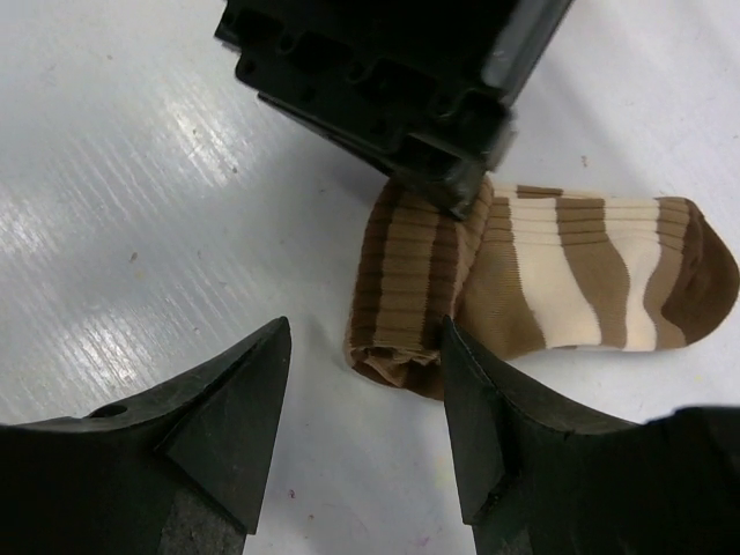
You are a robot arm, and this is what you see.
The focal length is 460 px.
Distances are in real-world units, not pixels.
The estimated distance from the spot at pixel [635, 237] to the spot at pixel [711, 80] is 13 cm.
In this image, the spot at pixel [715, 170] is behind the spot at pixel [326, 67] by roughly 15 cm.
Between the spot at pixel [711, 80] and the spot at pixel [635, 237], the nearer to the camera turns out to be the spot at pixel [635, 237].
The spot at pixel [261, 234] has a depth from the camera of 18 cm.
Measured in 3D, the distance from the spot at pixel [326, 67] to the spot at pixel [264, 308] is 11 cm.
